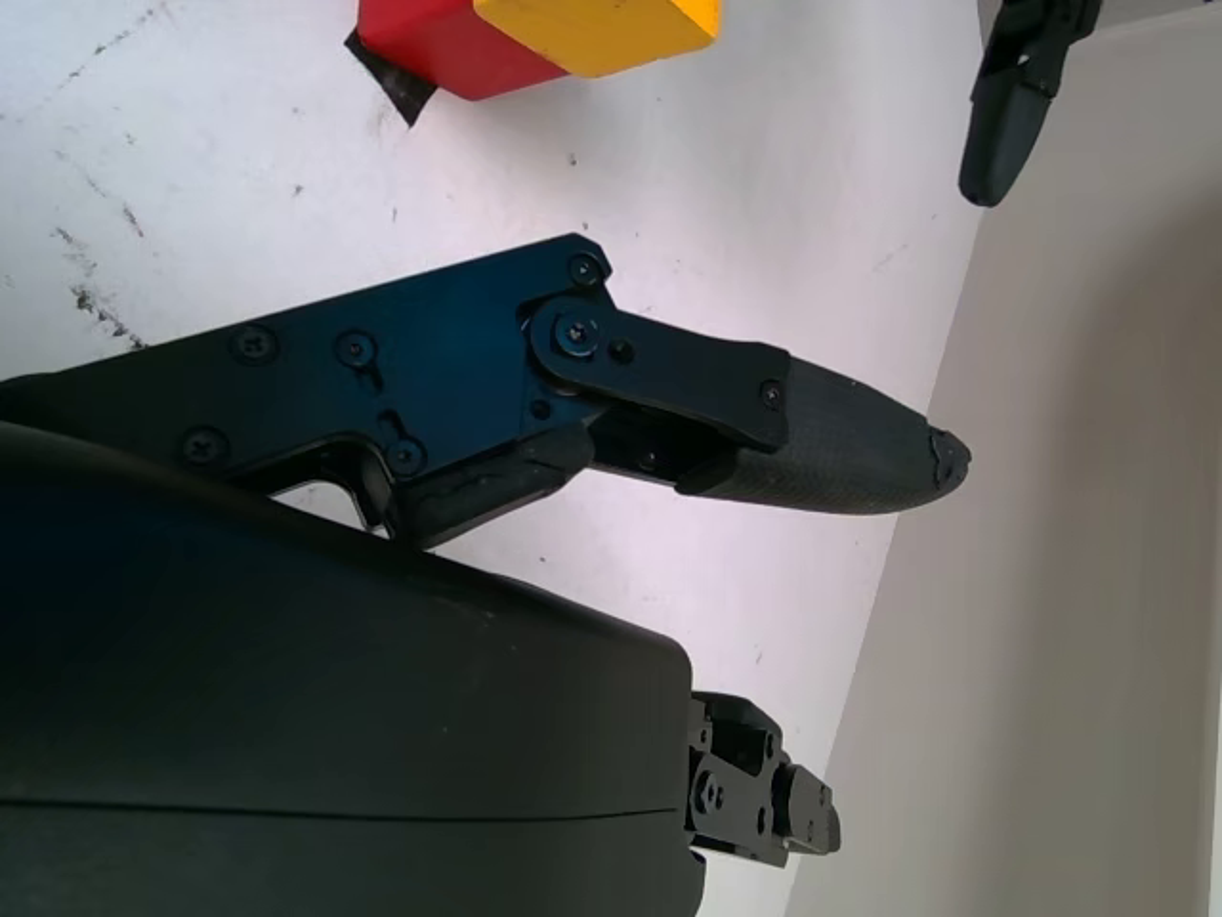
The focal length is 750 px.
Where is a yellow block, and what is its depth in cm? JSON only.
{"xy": [587, 37], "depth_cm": 19.7}
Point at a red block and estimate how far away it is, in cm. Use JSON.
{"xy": [434, 39], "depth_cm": 21.3}
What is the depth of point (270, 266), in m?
0.204
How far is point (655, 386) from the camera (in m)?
0.091
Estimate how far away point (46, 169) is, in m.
0.162
